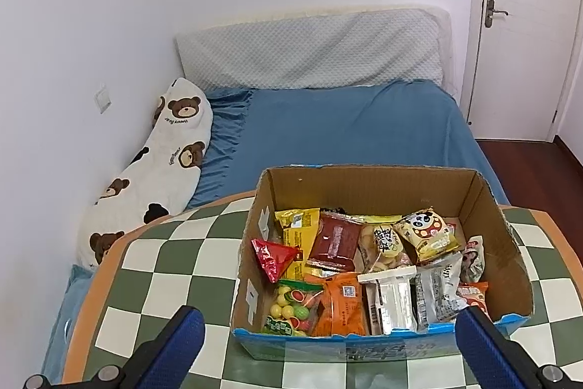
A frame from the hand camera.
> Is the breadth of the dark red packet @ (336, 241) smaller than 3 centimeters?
No.
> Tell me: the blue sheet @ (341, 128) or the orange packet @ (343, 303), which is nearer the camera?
The orange packet.
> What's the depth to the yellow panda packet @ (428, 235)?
About 39.2 centimeters.
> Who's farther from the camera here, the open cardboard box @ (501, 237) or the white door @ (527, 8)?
The white door.
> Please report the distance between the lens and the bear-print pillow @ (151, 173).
About 97.8 centimeters.
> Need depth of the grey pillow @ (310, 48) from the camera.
About 134.2 centimeters.
